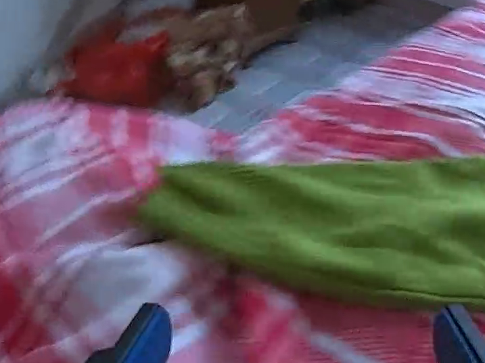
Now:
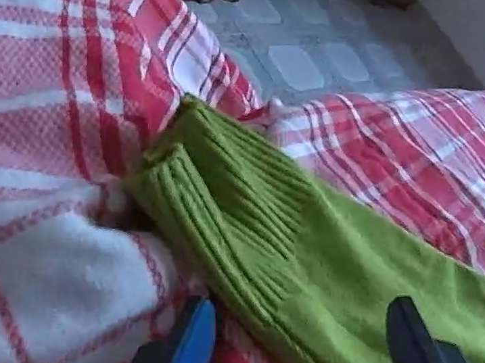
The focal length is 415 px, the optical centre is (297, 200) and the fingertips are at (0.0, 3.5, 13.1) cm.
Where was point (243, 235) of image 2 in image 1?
[227, 218]
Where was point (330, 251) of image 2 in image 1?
[299, 202]
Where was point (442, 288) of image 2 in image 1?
[416, 184]
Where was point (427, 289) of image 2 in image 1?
[400, 191]
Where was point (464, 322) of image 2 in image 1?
[449, 199]
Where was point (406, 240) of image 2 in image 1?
[367, 169]
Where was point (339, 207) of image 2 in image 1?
[298, 173]
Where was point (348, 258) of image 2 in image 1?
[314, 202]
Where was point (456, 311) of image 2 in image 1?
[437, 193]
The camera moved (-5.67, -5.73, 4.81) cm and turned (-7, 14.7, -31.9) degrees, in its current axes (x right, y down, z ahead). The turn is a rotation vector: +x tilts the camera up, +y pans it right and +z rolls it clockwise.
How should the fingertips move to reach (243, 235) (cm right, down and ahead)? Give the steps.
Match in image 1: (227, 218)
Lens distortion: small
Without the rotation = (227, 218) rotated by (7, -14.7, 31.9) degrees = (130, 95)
Parallax in y = 95 - 235 = -140 px
Pixels from centre = 95 - 200 = -105 px
Depth = (focal length * move down - pixels from centre * move ahead) / parallax = (415 * (-5.73) - (-105) * 4.81) / (-140) = (-2377.95 - (-505.05)) / (-140) = -1872.9 / (-140) = 13.4 cm
Right of the camera = (x - centre x) * depth / focal length = (243 - 297) * 13.4 / 415 = -1.7 cm
Down from the camera = (y - centre y) * depth / focal length = (235 - 200) * 13.4 / 415 = 1.1 cm
From the fingertips = (right, down, depth) - fingertips = (-1.7, 1.1, 13.4) - (0.0, 3.5, 13.1) = (-1.7, -2.4, 0.3) cm
Between the fingers? no
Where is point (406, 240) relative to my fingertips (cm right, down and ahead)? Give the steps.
Match in image 1: (367, 169)
Lens distortion: small
Without the rotation = (367, 169) rotated by (7, -14.7, 31.9) degrees = (285, 133)
Parallax in x = 285 - 406 = -121 px
Pixels from centre = 285 - 297 = -12 px
Depth = (focal length * move right - pixels from centre * move ahead) / parallax = (415 * (-5.67) - (-12) * 4.81) / (-121) = (-2353.05 - (-57.72)) / (-121) = -2295.33 / (-121) = 19.0 cm
Right of the camera ~ 5.1 cm
Down from the camera ~ 1.9 cm
From the fingertips = (right, down, depth) - fingertips = (5.1, 1.9, 19.0) - (0.0, 3.5, 13.1) = (5.1, -1.6, 5.9) cm
Between the fingers? no
